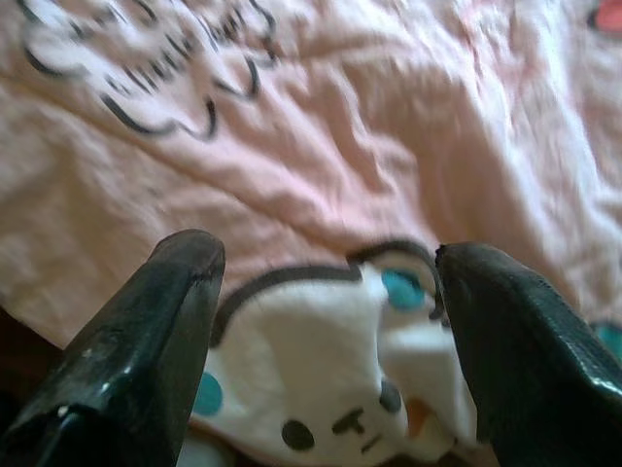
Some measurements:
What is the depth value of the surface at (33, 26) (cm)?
21 cm
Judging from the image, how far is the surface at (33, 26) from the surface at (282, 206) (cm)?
16 cm
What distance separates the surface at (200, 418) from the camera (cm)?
20 cm
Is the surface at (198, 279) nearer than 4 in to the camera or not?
Yes
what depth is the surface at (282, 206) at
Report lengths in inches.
8 in
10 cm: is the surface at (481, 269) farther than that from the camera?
No
